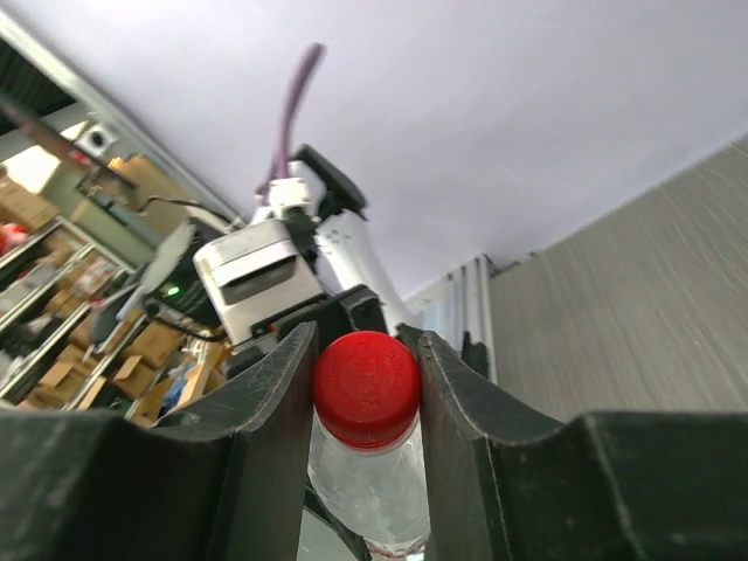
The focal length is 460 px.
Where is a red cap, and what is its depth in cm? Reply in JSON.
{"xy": [367, 374], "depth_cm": 12.7}
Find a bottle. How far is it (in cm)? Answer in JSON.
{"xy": [367, 473], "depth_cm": 19.0}
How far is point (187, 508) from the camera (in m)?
0.054
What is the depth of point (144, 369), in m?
3.535
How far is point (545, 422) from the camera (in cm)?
7.5
